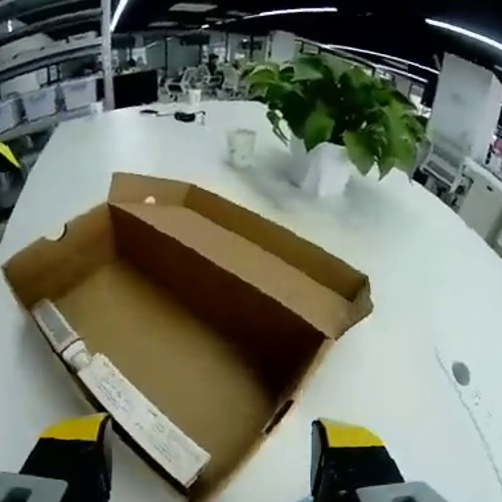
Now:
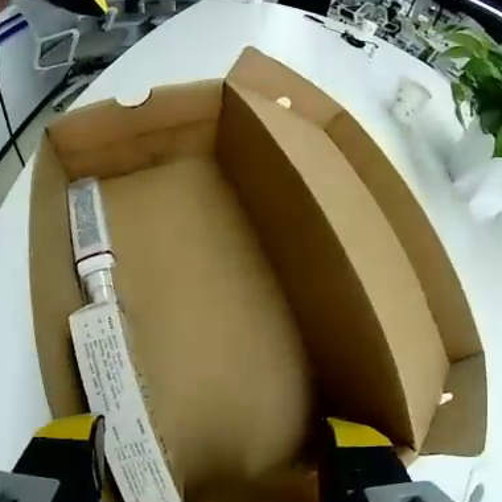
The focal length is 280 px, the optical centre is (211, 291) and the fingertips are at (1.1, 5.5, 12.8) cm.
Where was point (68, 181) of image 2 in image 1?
[27, 307]
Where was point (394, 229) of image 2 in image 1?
[268, 250]
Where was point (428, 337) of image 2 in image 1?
[325, 296]
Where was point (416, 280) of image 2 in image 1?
[300, 272]
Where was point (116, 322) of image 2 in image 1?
[110, 364]
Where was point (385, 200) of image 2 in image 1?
[251, 233]
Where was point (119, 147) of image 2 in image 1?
[57, 271]
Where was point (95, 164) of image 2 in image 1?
[44, 288]
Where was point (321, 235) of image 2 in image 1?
[219, 277]
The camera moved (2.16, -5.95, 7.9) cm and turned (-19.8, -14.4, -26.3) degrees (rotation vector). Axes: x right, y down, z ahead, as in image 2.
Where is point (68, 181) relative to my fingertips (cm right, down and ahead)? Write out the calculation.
Same point in image 1: (27, 307)
Lens distortion: too large to triangulate
Estimated depth ≈ 21.1 cm
Right of the camera ≈ -12.7 cm
Down from the camera ≈ -9.8 cm
From the fingertips = (right, down, depth) - fingertips = (-12.7, -9.8, 21.1) - (1.1, 5.5, 12.8) = (-13.8, -15.3, 8.3) cm
Between the fingers? no
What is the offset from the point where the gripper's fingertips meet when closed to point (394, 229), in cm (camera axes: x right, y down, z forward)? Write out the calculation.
Same point in image 1: (268, 250)
Lens distortion: too large to triangulate
Estimated depth ≈ 22.6 cm
Right of the camera ≈ 17.9 cm
Down from the camera ≈ -6.1 cm
From the fingertips = (right, down, depth) - fingertips = (17.9, -6.1, 22.6) - (1.1, 5.5, 12.8) = (16.8, -11.6, 9.8) cm
Between the fingers? no
